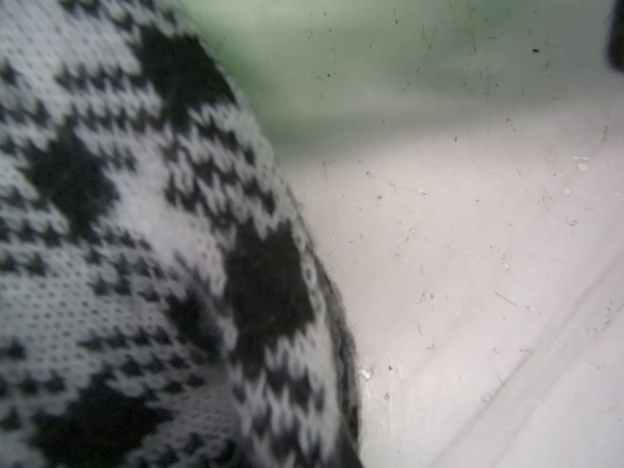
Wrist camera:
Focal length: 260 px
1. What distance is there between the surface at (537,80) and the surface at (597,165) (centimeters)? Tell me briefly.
It's about 5.4 centimetres.
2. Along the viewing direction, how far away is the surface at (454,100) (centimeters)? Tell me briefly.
13.5 centimetres or so.
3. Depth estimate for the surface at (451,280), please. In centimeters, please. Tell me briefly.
About 12.2 centimetres.
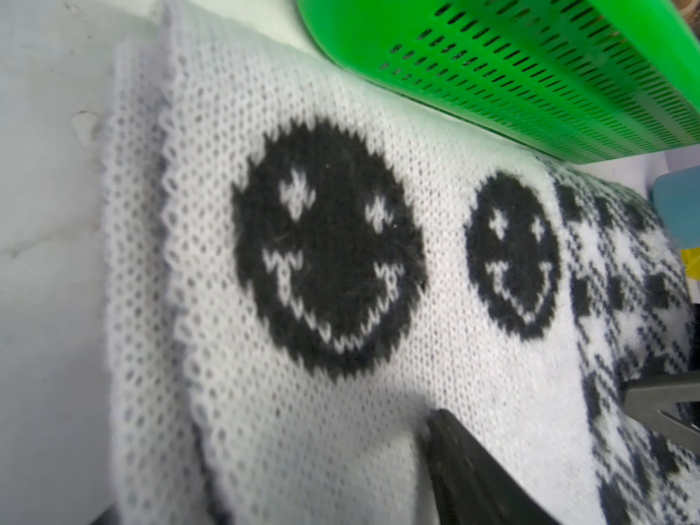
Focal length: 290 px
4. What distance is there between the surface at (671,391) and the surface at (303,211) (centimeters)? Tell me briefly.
It's about 21.7 centimetres.
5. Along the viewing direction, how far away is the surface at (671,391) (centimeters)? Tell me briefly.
16.7 centimetres or so.
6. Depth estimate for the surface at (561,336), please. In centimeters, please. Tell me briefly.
About 14.6 centimetres.
